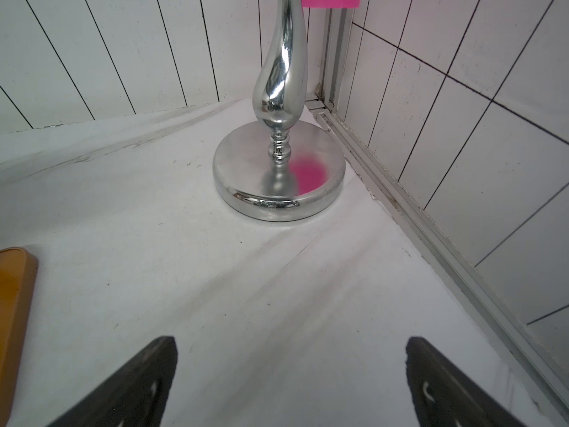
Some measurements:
Prompt: I want to know how far the surface at column 238, row 103 is from the camera.
A: 40.2 cm
B: 70.7 cm
Response: A

Prompt: How much farther from the viewer is the surface at column 114, row 192 than the surface at column 24, row 283?
A: 15.1 cm
B: 7.0 cm
Response: B

Prompt: ok so the surface at column 147, row 249 and the surface at column 37, row 17, which one is further away from the camera in this shot
A: the surface at column 37, row 17
B: the surface at column 147, row 249
Response: A

